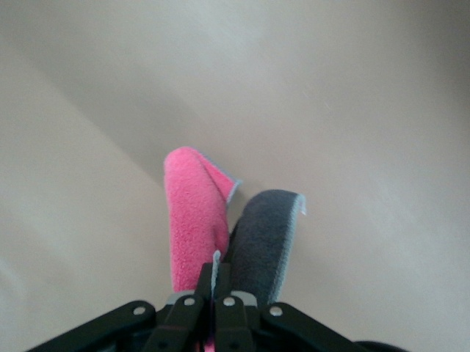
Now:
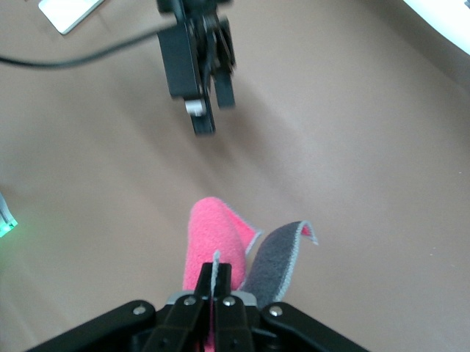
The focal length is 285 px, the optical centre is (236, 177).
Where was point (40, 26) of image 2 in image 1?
out of view
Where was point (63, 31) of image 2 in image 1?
out of view
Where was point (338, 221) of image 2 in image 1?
[197, 64]
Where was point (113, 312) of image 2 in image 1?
on the gripper
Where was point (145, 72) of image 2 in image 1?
out of view
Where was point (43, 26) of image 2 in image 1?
out of view
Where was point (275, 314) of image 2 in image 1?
on the gripper
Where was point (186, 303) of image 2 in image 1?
on the gripper
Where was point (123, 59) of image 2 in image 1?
out of view
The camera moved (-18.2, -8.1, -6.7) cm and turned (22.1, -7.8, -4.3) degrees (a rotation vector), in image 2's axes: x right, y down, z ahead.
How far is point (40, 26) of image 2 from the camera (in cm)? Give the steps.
Match in image 1: out of view, so can't triangulate
Depth by eye ≈ 69.4 cm
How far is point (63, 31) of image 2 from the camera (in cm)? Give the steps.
Match in image 1: out of view, so can't triangulate
Depth by eye ≈ 67.5 cm
